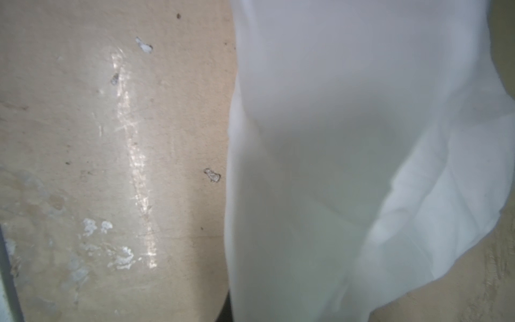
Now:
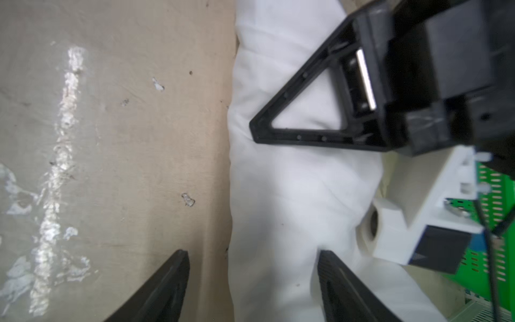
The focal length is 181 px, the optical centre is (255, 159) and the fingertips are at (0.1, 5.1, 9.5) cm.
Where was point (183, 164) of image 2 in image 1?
[197, 136]
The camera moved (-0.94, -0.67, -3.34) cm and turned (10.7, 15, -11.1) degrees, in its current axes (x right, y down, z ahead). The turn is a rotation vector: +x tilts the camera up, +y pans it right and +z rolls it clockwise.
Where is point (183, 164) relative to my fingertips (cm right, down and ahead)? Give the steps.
Same point in image 1: (197, 136)
Lens distortion: small
With the camera's turn undone = (197, 136) rotated by (-10.7, -15, 11.1) degrees = (143, 152)
Shift in x = 143 - 183 = -40 px
Pixels from centre = 143 - 255 = -112 px
Depth = (focal length · move right - pixels from centre · move ahead) / shift = (181 · (-0.94) - (-112) · (-3.34)) / (-40) = (-170.14 - 374.08) / (-40) = -544.22 / (-40) = 13.6 cm
Right of the camera = (x - centre x) · depth / focal length = (183 - 255) · 13.6 / 181 = -5.4 cm
Down from the camera = (y - centre y) · depth / focal length = (164 - 159) · 13.6 / 181 = 0.4 cm
Offset = (right, down, depth) - fingertips = (-5.4, 0.4, 13.6) - (0.1, 5.1, 9.5) = (-5.5, -4.7, 4.1) cm
Between the fingers? no
